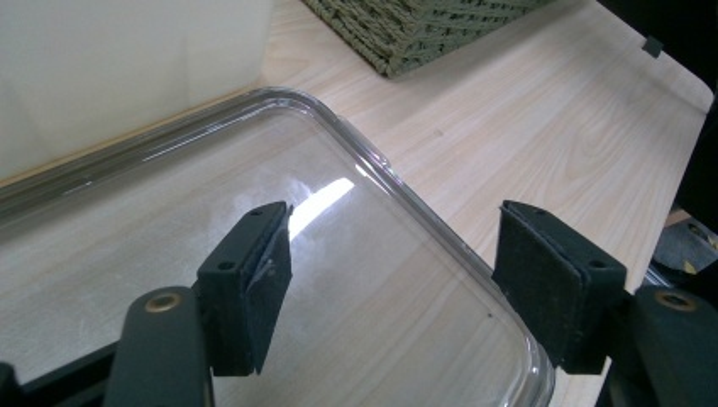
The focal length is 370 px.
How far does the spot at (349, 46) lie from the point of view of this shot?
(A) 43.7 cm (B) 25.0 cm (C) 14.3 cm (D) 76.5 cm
(B)
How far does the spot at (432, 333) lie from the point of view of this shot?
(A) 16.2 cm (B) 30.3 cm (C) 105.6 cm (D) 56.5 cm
(A)
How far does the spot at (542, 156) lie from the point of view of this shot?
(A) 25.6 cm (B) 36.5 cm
(A)
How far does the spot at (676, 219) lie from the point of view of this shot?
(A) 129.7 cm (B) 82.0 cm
(A)
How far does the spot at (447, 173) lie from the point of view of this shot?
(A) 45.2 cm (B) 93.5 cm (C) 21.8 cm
(C)
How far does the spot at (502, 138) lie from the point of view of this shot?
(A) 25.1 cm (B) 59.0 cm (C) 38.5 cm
(A)
